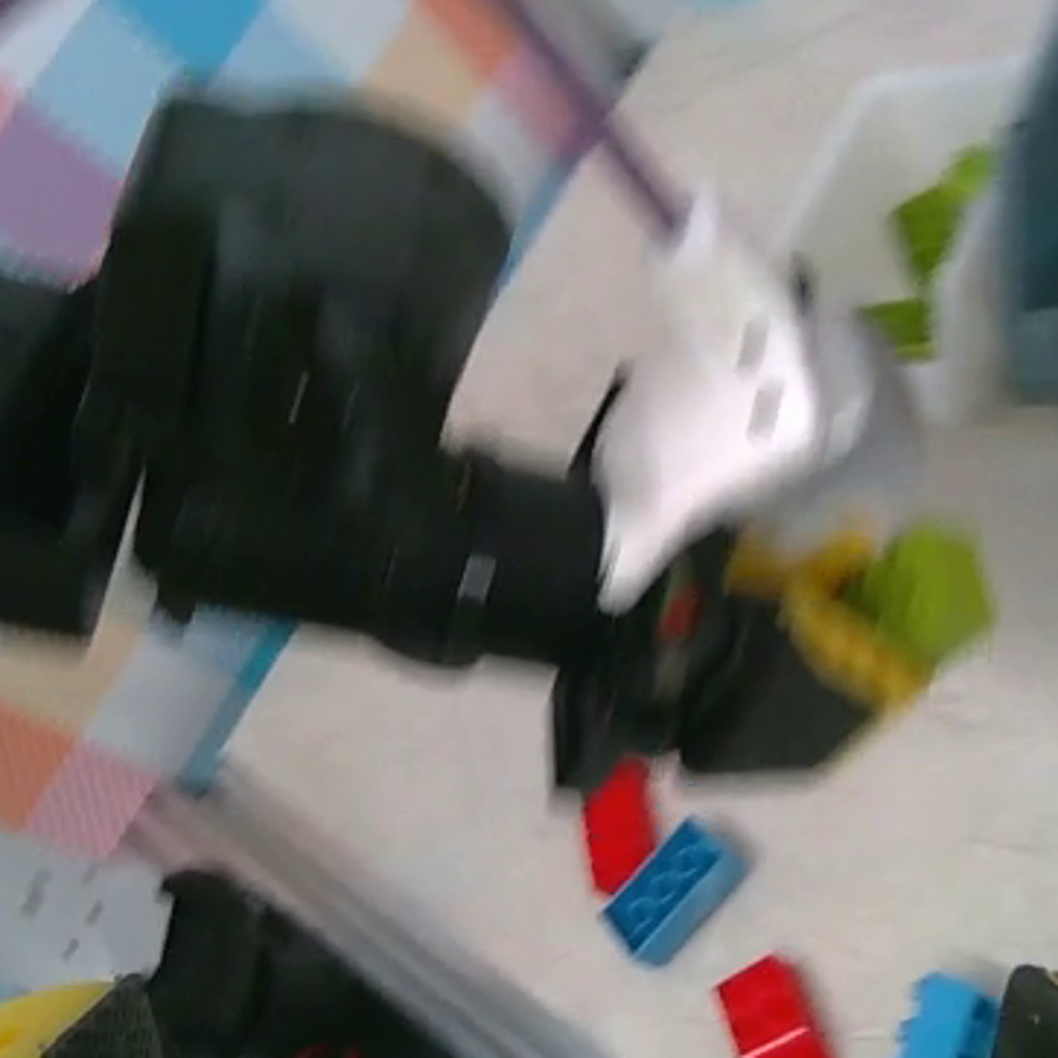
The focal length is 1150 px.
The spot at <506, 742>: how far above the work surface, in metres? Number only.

0.000

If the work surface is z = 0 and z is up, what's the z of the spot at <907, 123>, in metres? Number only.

0.055

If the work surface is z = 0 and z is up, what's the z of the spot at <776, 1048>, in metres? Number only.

0.017

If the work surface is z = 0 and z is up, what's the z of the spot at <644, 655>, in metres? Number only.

0.256

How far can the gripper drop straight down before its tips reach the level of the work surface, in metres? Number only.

0.367

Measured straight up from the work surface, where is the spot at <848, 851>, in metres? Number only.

0.000

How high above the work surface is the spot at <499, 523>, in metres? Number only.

0.289

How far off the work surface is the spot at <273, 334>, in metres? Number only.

0.366

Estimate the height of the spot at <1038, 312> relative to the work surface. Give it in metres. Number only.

0.064

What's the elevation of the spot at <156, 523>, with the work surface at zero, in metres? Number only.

0.346

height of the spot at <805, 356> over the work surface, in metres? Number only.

0.287

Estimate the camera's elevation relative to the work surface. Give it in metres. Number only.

0.444

